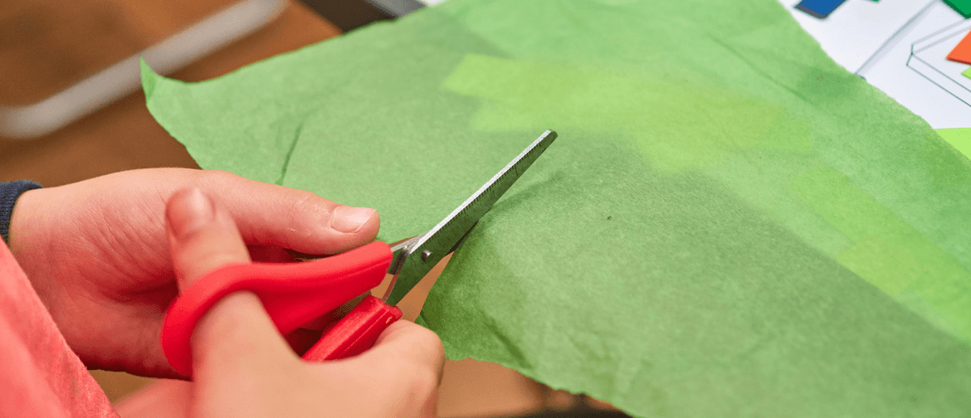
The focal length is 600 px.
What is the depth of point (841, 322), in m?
0.150
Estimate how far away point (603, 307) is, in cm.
15.9
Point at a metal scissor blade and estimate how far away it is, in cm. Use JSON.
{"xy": [456, 224], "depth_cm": 17.4}
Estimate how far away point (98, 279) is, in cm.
20.7
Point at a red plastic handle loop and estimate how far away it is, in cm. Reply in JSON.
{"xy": [275, 294], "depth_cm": 14.6}
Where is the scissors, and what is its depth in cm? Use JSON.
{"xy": [337, 279], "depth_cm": 15.4}
